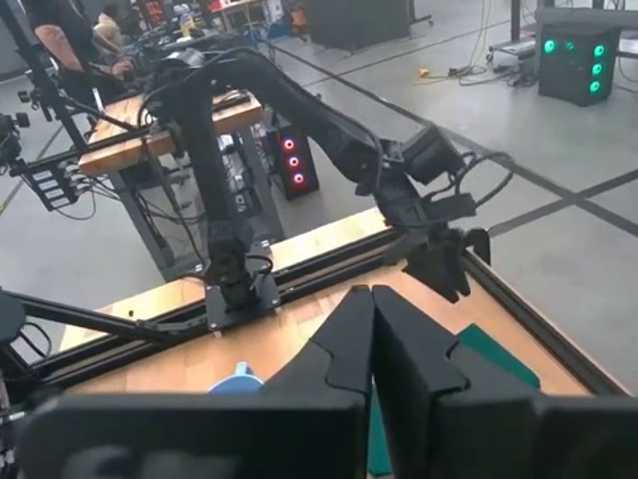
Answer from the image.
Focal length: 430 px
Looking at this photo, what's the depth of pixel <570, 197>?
The camera is 219.7 centimetres from pixel <570, 197>.
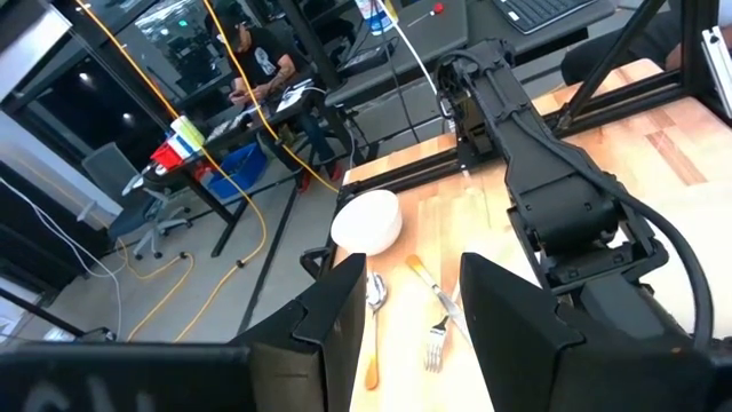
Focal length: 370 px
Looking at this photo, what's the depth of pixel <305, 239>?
The camera is 250.5 centimetres from pixel <305, 239>.
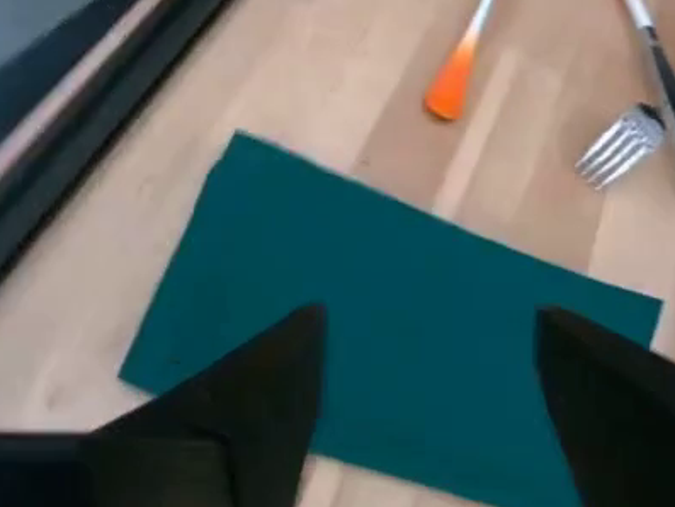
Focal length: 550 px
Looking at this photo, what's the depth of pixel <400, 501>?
The camera is 23.5 centimetres from pixel <400, 501>.
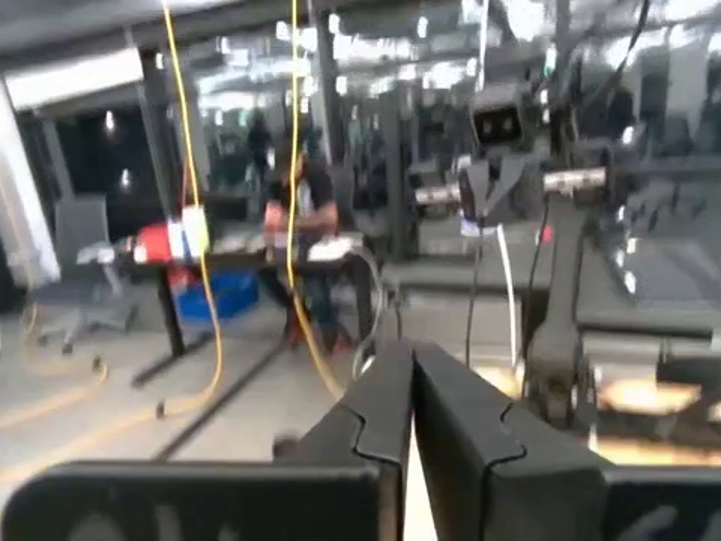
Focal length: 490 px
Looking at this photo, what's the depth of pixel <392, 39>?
The camera is 342.6 centimetres from pixel <392, 39>.
